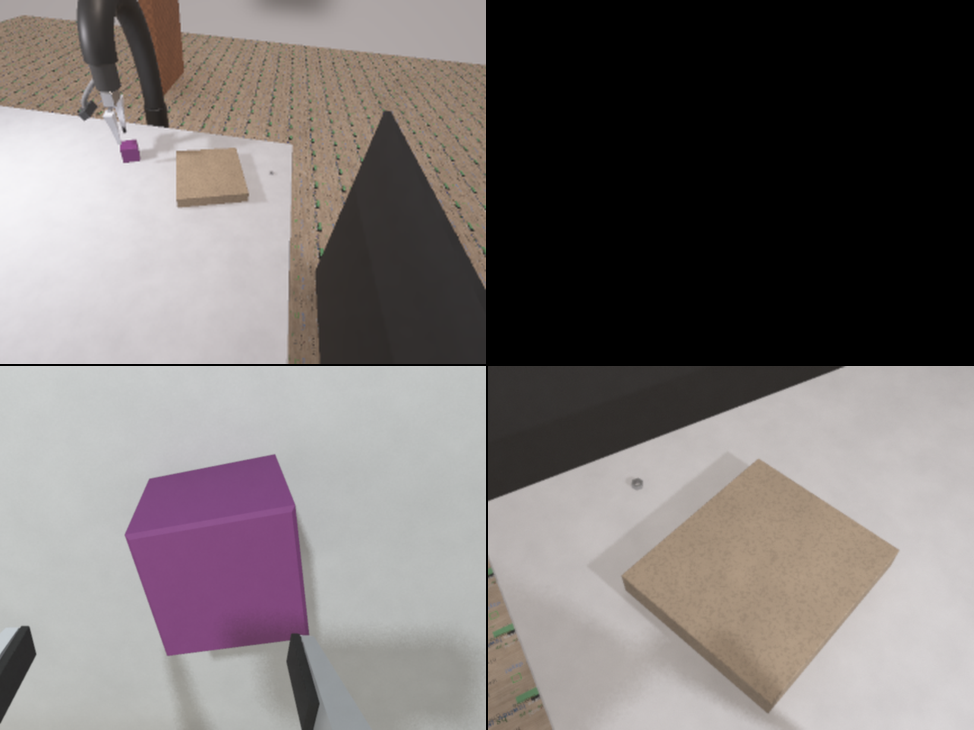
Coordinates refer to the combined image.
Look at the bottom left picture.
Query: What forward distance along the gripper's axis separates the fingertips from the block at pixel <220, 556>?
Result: 3.1 cm
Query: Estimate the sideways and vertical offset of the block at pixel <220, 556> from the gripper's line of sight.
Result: Right 1.5 cm and up 0.6 cm
